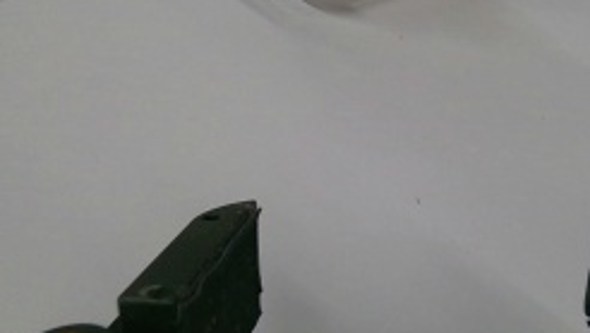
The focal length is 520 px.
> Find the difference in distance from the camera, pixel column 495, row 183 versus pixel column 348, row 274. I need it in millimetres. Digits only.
31
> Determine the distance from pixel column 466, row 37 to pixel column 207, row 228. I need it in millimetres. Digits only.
221
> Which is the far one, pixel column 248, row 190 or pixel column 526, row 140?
pixel column 526, row 140
